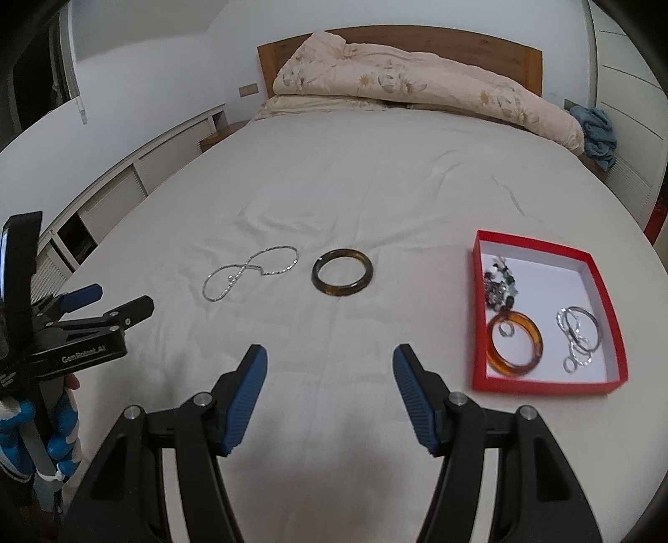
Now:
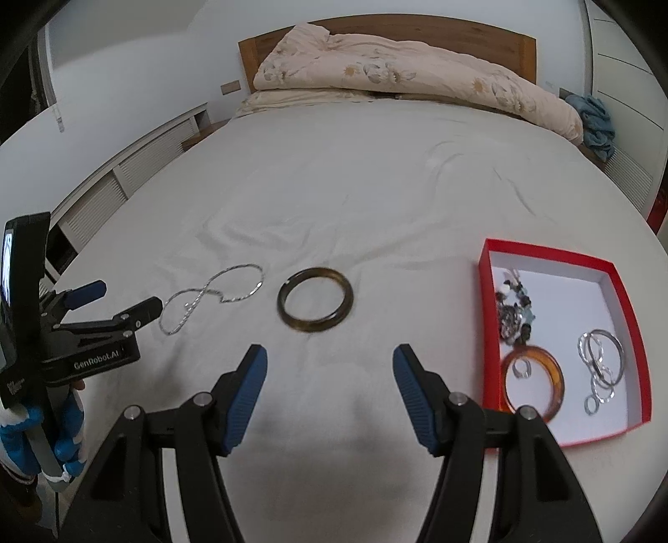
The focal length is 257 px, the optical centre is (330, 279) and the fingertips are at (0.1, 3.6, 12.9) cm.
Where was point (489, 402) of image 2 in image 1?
[479, 356]
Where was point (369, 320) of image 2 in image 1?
[384, 289]
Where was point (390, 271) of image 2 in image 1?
[401, 253]
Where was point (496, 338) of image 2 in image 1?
[484, 306]
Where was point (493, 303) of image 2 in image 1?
[482, 280]
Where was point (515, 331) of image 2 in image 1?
[500, 299]
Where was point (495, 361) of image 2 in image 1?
[483, 325]
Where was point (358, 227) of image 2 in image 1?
[375, 220]
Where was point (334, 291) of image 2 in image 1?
[358, 266]
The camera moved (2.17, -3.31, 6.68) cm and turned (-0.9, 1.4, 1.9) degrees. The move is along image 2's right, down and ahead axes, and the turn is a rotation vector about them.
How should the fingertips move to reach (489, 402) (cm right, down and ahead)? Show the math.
In image 1: (479, 356)
Lens distortion: too large to triangulate
Depth by eye ≈ 14.3 cm
Right of the camera ≈ 11.4 cm
Down from the camera ≈ 8.9 cm
From the fingertips = (right, down, depth) - fingertips = (11.4, 8.9, 14.3) - (0.1, 3.6, 12.9) = (11.3, 5.3, 1.4) cm
Between the fingers? no
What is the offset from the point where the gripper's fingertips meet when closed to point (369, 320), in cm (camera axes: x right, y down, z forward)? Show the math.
In image 1: (384, 289)
Lens distortion: small
Without the rotation = (384, 289) rotated by (0.9, -1.4, -1.9) degrees = (378, 283)
Shift in y = 283 - 320 = -37 px
Pixels from centre = 283 - 279 = 4 px
Depth = (focal length * move down - pixels from centre * move ahead) / shift = (257 * (-3.31) - 4 * 6.68) / (-37) = (-850.67 - 26.72) / (-37) = -877.39 / (-37) = 23.7 cm
Right of the camera = (x - centre x) * depth / focal length = (369 - 330) * 23.7 / 257 = 3.6 cm
Down from the camera = (y - centre y) * depth / focal length = (320 - 279) * 23.7 / 257 = 3.8 cm
From the fingertips = (right, down, depth) - fingertips = (3.6, 3.8, 23.7) - (0.1, 3.6, 12.9) = (3.5, 0.2, 10.8) cm
Between the fingers? no
